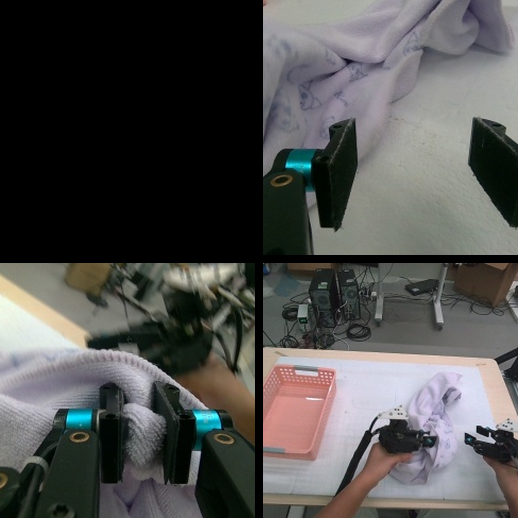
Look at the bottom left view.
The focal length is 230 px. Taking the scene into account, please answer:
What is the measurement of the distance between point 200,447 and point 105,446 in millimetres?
32

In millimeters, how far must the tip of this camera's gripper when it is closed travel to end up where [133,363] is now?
21

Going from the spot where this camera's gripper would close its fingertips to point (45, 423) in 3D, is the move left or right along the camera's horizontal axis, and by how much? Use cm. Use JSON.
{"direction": "left", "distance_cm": 3.7}

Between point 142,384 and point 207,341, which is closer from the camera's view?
point 142,384

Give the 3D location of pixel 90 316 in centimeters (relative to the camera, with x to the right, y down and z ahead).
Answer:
(-36.2, -72.5, 224.7)

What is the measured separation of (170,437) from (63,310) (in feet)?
7.112

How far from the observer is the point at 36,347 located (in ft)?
1.010

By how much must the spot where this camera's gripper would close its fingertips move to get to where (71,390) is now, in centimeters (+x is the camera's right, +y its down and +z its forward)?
(-3.3, -0.7, 0.7)

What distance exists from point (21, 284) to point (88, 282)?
32.47 inches

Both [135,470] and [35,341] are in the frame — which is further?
[35,341]

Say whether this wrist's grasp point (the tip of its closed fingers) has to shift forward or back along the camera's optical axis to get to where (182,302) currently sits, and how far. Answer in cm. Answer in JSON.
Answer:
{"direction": "forward", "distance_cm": 14.0}

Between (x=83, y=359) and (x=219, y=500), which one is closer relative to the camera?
(x=219, y=500)

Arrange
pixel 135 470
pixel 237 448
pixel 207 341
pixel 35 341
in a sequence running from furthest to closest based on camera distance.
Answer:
pixel 35 341 → pixel 207 341 → pixel 135 470 → pixel 237 448

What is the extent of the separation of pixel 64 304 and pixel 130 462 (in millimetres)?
2296

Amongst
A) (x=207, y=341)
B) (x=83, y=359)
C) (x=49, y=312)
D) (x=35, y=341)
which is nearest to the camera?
(x=83, y=359)

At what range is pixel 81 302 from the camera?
2.386 meters

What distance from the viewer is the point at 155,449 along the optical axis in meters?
0.088

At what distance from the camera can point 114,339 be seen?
10.78 inches

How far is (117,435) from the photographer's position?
0.254 ft

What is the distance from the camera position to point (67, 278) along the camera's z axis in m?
2.520

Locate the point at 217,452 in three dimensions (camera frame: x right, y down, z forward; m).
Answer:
(0.024, 0.017, 0.064)

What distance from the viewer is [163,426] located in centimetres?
8.9

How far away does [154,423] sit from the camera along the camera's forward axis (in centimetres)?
8.9

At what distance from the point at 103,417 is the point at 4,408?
0.045m

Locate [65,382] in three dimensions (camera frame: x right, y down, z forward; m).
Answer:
(-0.034, -0.004, 0.123)

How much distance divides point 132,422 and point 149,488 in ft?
0.226

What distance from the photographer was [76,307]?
2.234m
